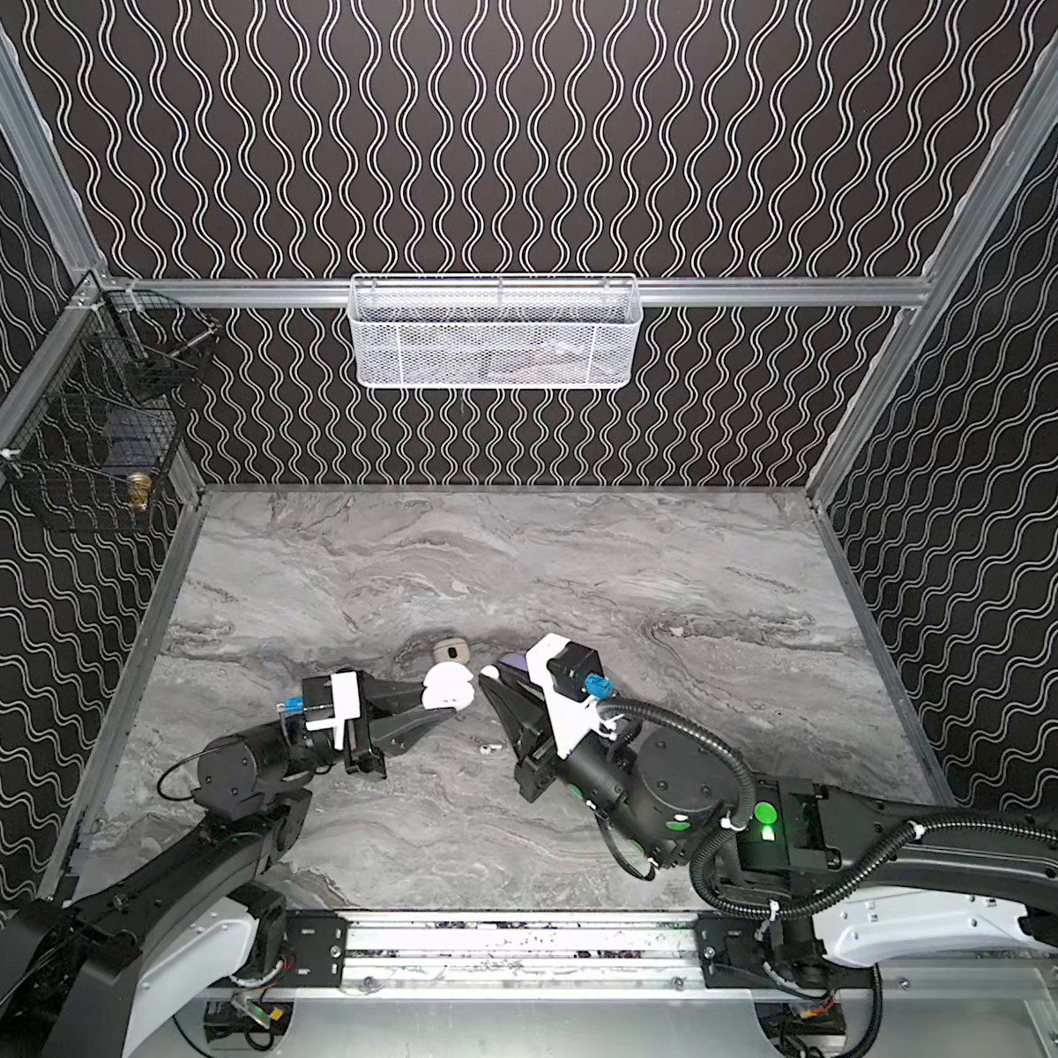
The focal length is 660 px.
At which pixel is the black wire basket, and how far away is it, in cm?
(89, 441), 95.2 cm
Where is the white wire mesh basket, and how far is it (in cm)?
(409, 332), 103.9 cm
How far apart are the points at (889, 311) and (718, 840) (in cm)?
89.7
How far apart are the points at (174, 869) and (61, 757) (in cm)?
47.7
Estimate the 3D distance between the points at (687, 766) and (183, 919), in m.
0.405
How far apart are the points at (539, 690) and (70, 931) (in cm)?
36.5
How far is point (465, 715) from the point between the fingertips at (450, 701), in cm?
2.1
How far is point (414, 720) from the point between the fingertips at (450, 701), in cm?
3.9
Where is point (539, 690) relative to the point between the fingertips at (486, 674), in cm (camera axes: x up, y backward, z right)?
0.5, 9.8, 3.7
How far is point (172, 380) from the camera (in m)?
0.924
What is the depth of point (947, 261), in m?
0.896
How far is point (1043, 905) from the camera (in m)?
0.441
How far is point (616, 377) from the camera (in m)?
0.923
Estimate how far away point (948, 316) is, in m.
0.935
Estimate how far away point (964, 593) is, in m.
0.880
